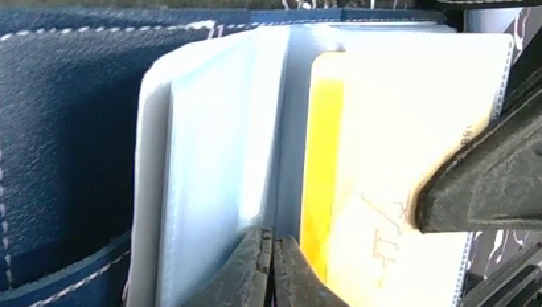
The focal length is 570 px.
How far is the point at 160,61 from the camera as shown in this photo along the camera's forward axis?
102mm

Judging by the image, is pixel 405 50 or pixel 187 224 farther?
pixel 405 50

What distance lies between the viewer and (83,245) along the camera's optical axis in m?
0.107

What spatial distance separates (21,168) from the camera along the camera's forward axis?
95mm

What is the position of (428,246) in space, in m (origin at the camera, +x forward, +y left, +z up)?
(0.165, -0.046, -0.027)

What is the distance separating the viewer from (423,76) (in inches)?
5.58

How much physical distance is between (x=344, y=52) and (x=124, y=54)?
5.3 cm

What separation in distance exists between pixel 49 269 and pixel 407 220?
96mm

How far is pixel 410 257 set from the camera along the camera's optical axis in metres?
0.163

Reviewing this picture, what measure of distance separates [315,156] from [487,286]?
25.2cm

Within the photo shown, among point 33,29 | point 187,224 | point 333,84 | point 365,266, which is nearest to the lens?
point 33,29

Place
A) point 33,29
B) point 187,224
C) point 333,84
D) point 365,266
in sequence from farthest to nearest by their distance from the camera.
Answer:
point 365,266, point 333,84, point 187,224, point 33,29

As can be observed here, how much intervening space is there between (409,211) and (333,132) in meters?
0.035

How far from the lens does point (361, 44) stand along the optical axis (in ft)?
0.449

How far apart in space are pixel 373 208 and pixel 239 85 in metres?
0.054

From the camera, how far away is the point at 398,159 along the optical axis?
14.9 centimetres

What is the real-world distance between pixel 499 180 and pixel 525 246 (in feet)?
0.901

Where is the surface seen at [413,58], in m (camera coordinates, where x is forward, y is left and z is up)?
(0.139, -0.035, 0.023)

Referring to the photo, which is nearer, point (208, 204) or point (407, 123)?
point (208, 204)

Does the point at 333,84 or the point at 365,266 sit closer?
the point at 333,84

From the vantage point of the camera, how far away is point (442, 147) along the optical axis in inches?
6.01

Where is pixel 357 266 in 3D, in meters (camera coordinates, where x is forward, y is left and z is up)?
(0.157, -0.024, -0.031)

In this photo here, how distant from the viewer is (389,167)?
149 mm
